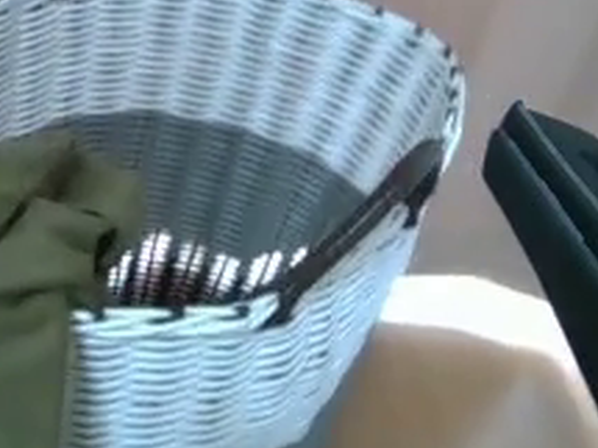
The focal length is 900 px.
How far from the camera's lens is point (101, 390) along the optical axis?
1.413 feet

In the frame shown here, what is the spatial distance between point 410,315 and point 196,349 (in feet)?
2.002

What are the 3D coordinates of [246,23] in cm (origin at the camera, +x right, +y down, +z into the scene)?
(-4.2, -15.8, 71.4)

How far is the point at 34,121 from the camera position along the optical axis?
2.235ft

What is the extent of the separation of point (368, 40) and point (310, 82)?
5.6 cm

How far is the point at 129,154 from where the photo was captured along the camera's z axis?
766 mm

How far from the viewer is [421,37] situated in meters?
0.705

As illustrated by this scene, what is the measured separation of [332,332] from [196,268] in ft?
1.116

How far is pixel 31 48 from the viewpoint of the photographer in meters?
0.627

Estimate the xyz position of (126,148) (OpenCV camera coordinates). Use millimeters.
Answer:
(-147, -63, 761)

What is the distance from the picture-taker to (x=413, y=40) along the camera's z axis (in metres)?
0.710

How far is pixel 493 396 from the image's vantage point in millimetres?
976

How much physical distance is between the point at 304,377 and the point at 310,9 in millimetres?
330

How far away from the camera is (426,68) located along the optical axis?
27.72 inches

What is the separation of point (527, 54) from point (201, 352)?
62.2cm

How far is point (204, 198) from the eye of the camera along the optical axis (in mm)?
794

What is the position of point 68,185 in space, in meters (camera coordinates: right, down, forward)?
(-0.111, -0.018, 0.424)

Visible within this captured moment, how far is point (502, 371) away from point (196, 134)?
0.440 m
